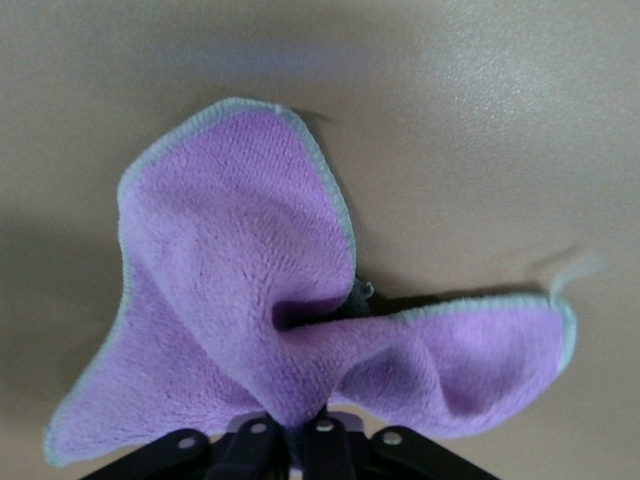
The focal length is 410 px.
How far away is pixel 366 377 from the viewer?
145 mm

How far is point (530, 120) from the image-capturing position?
0.453 ft

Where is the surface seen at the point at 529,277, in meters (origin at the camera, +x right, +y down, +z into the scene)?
(0.084, 0.015, 0.161)

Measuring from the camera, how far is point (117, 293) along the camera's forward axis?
0.18 metres

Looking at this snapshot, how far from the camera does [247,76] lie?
5.54 inches

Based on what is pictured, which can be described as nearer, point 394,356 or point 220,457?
point 220,457

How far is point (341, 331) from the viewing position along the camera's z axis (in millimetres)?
138

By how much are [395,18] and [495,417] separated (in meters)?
0.15

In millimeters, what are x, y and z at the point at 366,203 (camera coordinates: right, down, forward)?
(18, -14, 155)

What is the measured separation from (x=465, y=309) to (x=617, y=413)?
3.91 inches

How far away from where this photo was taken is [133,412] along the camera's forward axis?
6.09 inches

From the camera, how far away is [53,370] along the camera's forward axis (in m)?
0.20

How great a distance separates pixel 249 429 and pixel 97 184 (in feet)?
0.37

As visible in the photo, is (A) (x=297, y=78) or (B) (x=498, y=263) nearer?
(A) (x=297, y=78)

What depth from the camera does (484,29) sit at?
12.9 centimetres

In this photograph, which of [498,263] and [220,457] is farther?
[498,263]

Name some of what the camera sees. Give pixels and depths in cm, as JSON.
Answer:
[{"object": "towel", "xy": [239, 295], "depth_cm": 13.3}]

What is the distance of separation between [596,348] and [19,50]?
25.3cm
